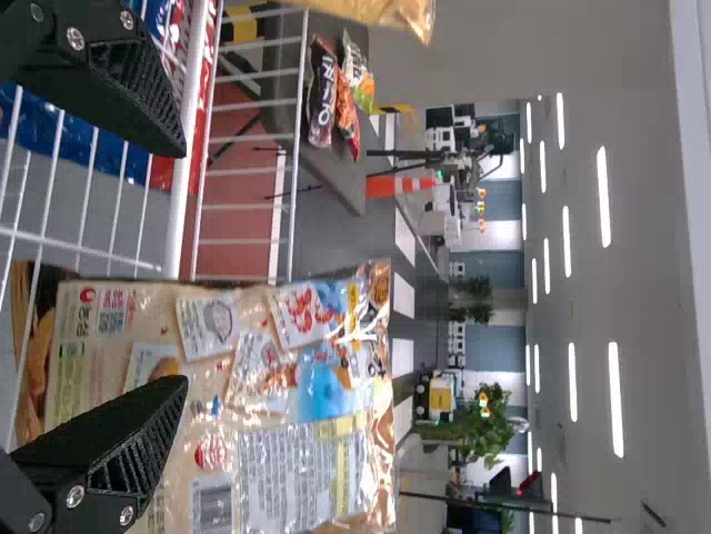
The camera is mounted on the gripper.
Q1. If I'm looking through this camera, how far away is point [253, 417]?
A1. approx. 23.4 centimetres

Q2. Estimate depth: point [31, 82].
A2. approx. 10.2 centimetres

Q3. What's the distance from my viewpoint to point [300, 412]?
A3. approx. 24.3 centimetres

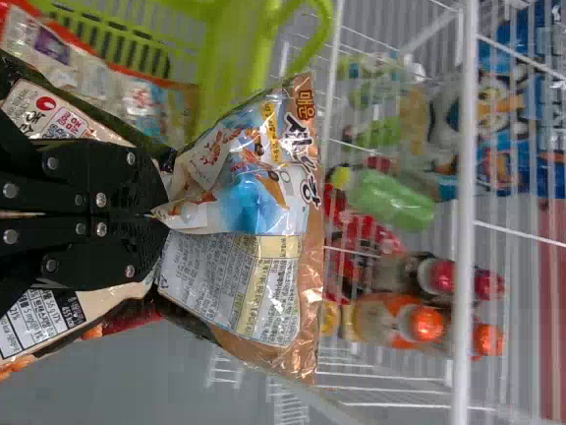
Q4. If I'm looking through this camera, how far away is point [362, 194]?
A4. approx. 53.3 centimetres

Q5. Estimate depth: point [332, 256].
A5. approx. 65.4 centimetres

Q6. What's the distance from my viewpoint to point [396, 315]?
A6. approx. 44.8 centimetres

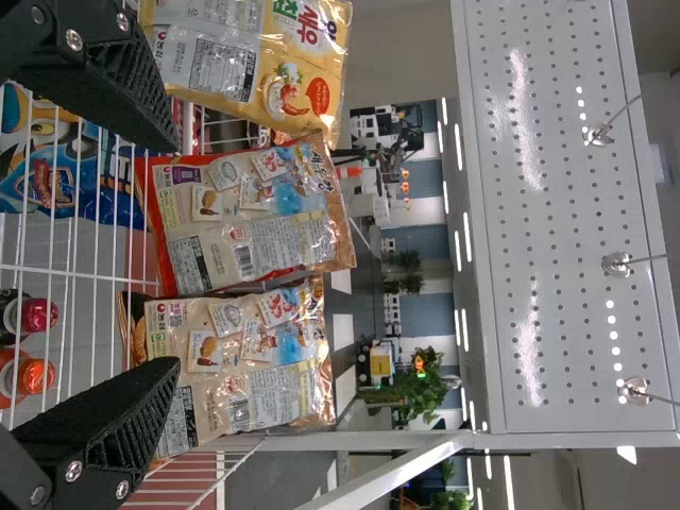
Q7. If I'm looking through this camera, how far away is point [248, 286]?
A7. approx. 45.8 centimetres

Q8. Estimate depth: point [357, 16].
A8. approx. 187.4 centimetres

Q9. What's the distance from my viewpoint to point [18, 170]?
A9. approx. 44.1 centimetres

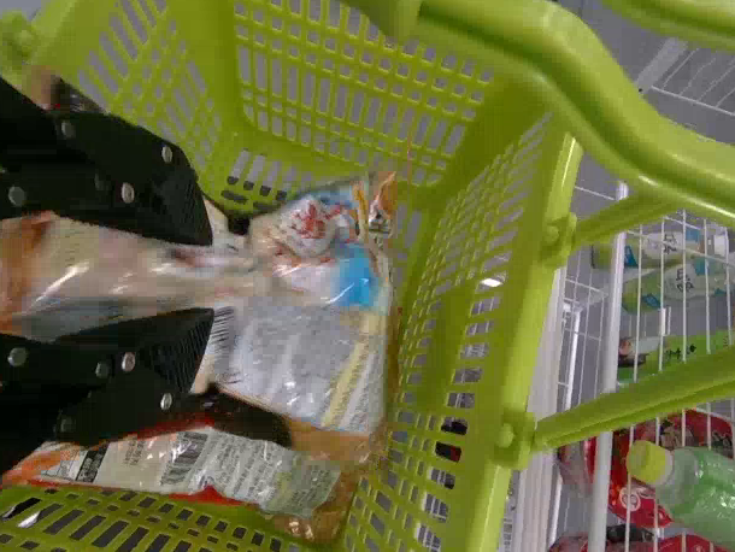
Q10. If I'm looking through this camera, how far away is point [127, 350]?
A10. approx. 12.9 centimetres

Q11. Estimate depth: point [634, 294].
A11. approx. 74.3 centimetres

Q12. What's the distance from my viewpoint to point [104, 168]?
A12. approx. 12.0 centimetres

